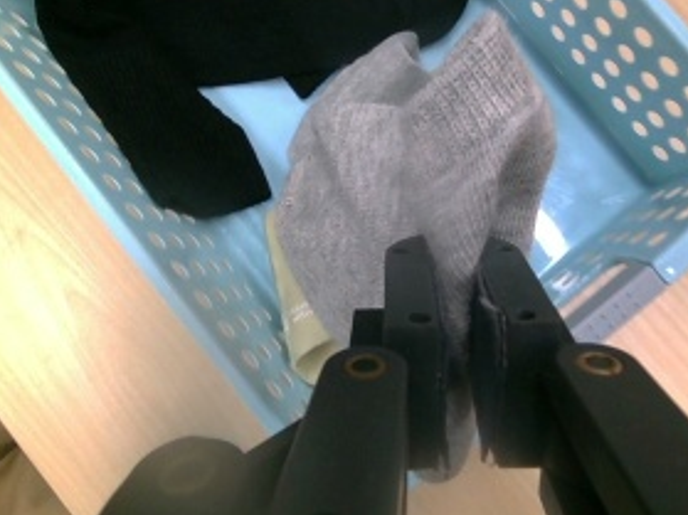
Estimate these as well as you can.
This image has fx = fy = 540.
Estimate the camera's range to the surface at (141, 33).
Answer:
28 centimetres
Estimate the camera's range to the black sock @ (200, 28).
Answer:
28 centimetres
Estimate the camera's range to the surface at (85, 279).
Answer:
30 centimetres
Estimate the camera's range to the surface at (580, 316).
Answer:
19 centimetres
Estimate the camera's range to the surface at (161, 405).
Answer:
29 centimetres
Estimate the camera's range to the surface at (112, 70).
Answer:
27 centimetres
